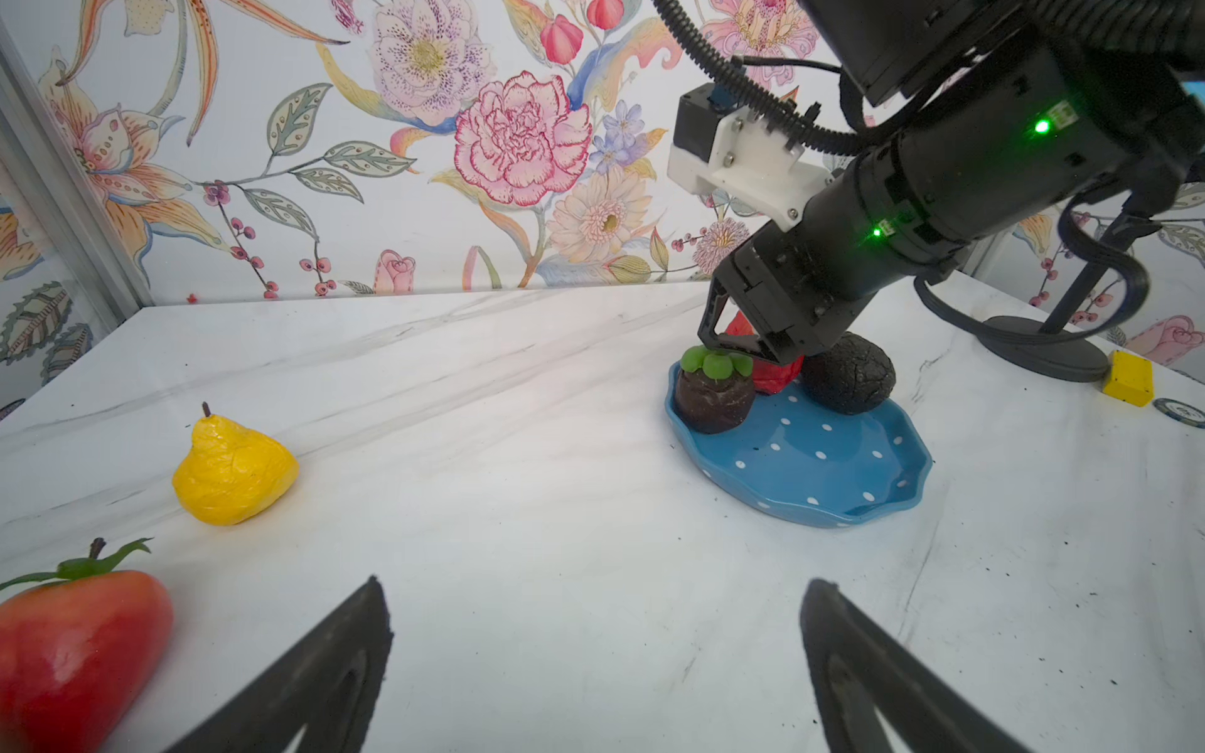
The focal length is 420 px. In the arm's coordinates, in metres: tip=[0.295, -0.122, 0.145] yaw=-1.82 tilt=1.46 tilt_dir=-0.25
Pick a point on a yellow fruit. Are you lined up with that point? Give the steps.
Yellow fruit: at (233, 472)
Where the gripper would land if lowered vertically: below the image
Offset right in the image ≈ -0.197 m
Offset up in the image ≈ 0.114 m
Image right, in the arm's axes = (cos(yaw), sin(yaw)) = (cos(-1.82), sin(-1.82)) = (-0.247, -0.969)
Image up, in the arm's axes = (-sin(yaw), cos(yaw)) = (0.969, -0.247)
Move = offset right × image right + offset up × image up = -0.197 × (-0.247, -0.969) + 0.114 × (0.969, -0.247) = (0.159, 0.163) m
Goal = tip + move = (0.295, -0.122) + (0.159, 0.163) = (0.454, 0.041) m
Length of the move = √(0.159² + 0.163²) = 0.228 m
Lined up (within 0.02 m)? 0.228 ≥ 0.02, so no
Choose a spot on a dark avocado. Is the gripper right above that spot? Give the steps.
Dark avocado: at (848, 374)
Where the gripper would land if lowered vertically: below the image
Offset right in the image ≈ 0.200 m
Offset up in the image ≈ 0.219 m
Image right, in the arm's axes = (cos(yaw), sin(yaw)) = (cos(-1.82), sin(-1.82)) = (-0.247, -0.969)
Image up, in the arm's axes = (-sin(yaw), cos(yaw)) = (0.969, -0.247)
Move = offset right × image right + offset up × image up = 0.200 × (-0.247, -0.969) + 0.219 × (0.969, -0.247) = (0.163, -0.248) m
Goal = tip + move = (0.295, -0.122) + (0.163, -0.248) = (0.458, -0.370) m
Length of the move = √(0.163² + (-0.248)²) = 0.297 m
Lined up (within 0.02 m)? 0.297 ≥ 0.02, so no
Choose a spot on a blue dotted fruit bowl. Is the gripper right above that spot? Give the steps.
Blue dotted fruit bowl: at (848, 469)
Where the gripper would land if lowered vertically: below the image
Offset right in the image ≈ 0.191 m
Offset up in the image ≈ 0.166 m
Image right, in the arm's axes = (cos(yaw), sin(yaw)) = (cos(-1.82), sin(-1.82)) = (-0.247, -0.969)
Image up, in the arm's axes = (-sin(yaw), cos(yaw)) = (0.969, -0.247)
Move = offset right × image right + offset up × image up = 0.191 × (-0.247, -0.969) + 0.166 × (0.969, -0.247) = (0.114, -0.226) m
Goal = tip + move = (0.295, -0.122) + (0.114, -0.226) = (0.409, -0.348) m
Length of the move = √(0.114² + (-0.226)²) = 0.253 m
Lined up (within 0.02 m)? 0.253 ≥ 0.02, so no
